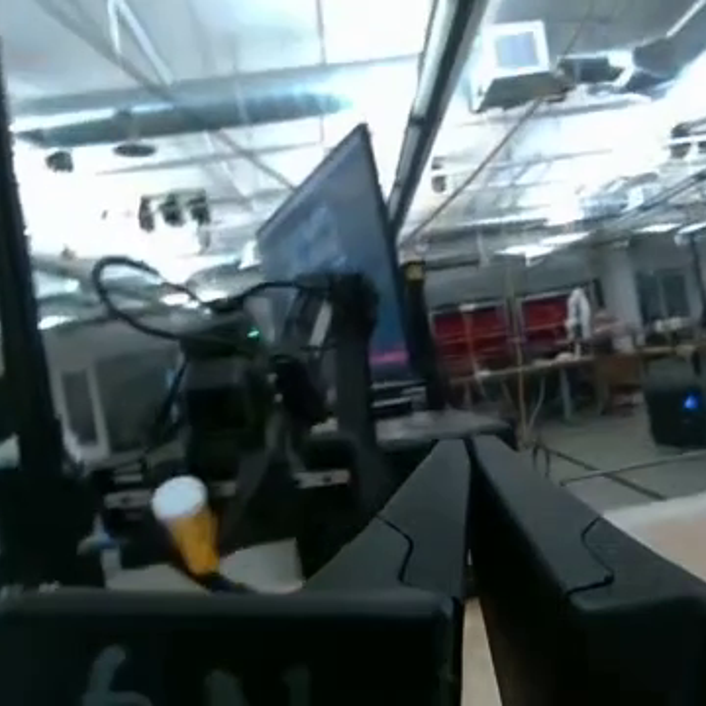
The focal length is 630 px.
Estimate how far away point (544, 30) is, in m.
3.90
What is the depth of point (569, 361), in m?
5.19
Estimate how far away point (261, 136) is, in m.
4.50
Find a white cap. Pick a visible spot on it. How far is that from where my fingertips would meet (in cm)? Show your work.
Where the fingertips would meet: pixel (469, 463), depth ≈ 10.9 cm
White cap: pixel (179, 499), depth ≈ 34.3 cm
Ahead = object depth - fingertip depth = 34.3 - 10.9 = 23.4 cm
Right of the fingertips ≈ -13.5 cm
Down from the fingertips ≈ 6.0 cm
Distance = √(ahead² + right² + down²) = √(23.4² + (-13.5)² + 6.0²) = 27.7 cm
